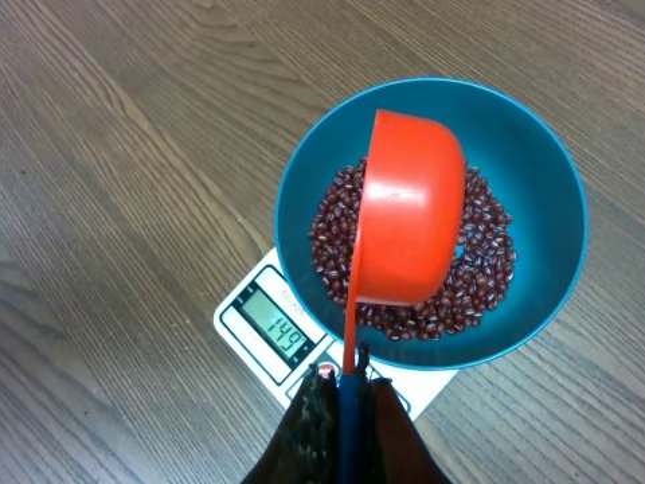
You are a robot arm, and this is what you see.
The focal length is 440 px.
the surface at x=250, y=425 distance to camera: 31.4 centimeters.
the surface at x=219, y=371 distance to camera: 32.9 centimeters.
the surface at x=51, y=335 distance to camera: 36.1 centimeters.
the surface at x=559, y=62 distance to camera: 35.8 centimeters.
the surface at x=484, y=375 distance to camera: 29.6 centimeters.
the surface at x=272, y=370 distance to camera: 30.7 centimeters.
